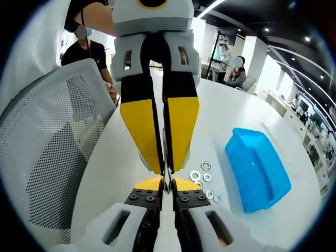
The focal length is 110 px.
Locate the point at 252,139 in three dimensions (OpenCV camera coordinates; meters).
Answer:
(0.205, 0.027, 0.214)

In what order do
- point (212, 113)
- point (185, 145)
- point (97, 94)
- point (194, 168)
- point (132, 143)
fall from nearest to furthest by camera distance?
point (185, 145) < point (194, 168) < point (132, 143) < point (97, 94) < point (212, 113)

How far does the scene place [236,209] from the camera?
0.391ft

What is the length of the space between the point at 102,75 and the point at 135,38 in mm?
902

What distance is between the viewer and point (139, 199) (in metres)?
0.067

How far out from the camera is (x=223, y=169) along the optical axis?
18.0cm

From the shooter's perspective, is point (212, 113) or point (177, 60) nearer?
point (177, 60)

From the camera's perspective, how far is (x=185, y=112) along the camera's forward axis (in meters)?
0.067

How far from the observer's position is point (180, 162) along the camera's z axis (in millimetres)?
66

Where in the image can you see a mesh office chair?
(53,147)

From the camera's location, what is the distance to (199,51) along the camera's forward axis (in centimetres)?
304.1

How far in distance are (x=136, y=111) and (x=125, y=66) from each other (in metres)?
0.042

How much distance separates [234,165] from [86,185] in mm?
258

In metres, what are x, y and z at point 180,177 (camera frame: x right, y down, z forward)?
(0.018, 0.076, 0.161)

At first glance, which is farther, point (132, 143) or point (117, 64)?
point (132, 143)

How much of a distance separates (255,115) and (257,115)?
29 mm

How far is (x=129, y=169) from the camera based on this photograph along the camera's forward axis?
6.14 inches

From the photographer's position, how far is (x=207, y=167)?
0.181 meters
